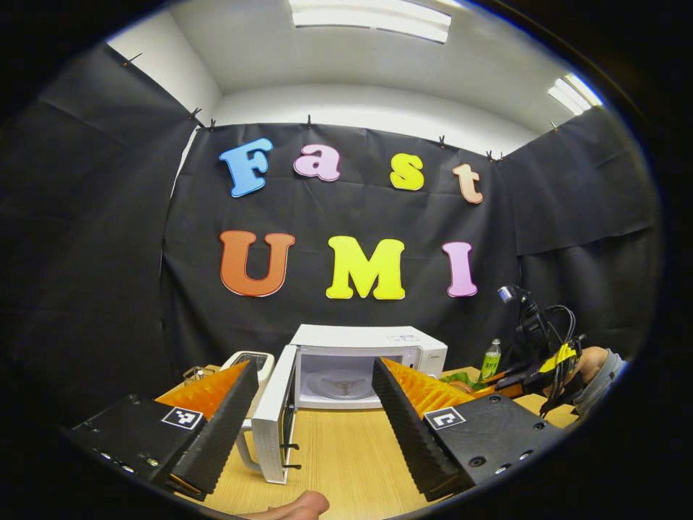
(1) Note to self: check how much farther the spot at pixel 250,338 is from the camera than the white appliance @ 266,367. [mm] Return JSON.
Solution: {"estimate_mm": 283}
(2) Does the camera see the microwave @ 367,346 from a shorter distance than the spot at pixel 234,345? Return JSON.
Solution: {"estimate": true}
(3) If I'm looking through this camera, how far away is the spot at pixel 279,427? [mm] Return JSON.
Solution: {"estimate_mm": 194}
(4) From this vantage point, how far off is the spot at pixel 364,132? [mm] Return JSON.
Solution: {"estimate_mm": 1032}
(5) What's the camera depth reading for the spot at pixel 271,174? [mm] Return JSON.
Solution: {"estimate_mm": 916}
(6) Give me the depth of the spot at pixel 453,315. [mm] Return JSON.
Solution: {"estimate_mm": 932}
